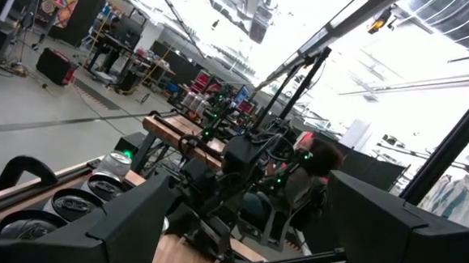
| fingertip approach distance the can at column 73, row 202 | 129 millimeters |
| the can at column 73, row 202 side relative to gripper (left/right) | left |
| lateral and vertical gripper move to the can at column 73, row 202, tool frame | 156 millimeters left, then 93 millimeters down |
